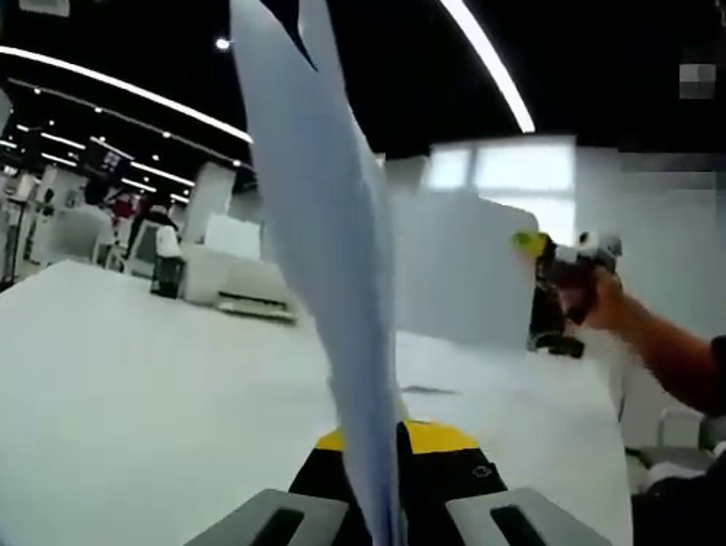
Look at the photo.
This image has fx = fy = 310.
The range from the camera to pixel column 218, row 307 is 73 centimetres.
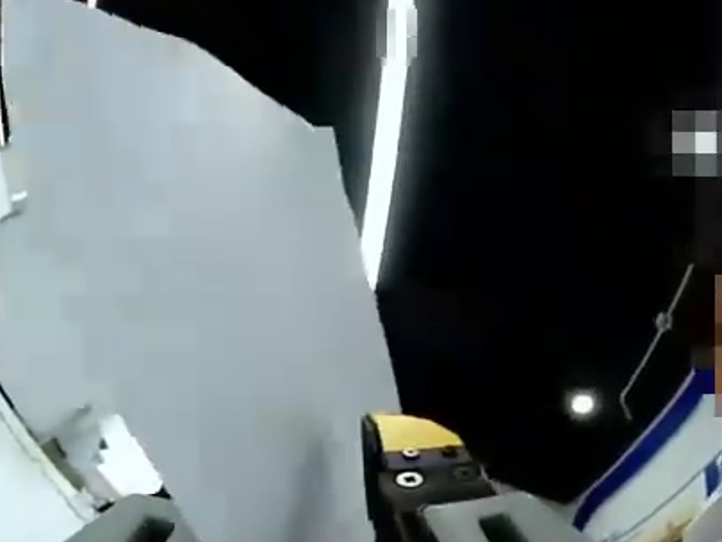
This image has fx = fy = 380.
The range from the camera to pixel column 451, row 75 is 175 centimetres.
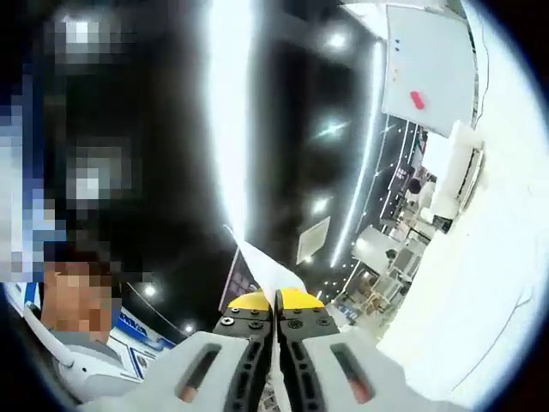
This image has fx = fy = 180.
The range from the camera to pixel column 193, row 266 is 234 centimetres.
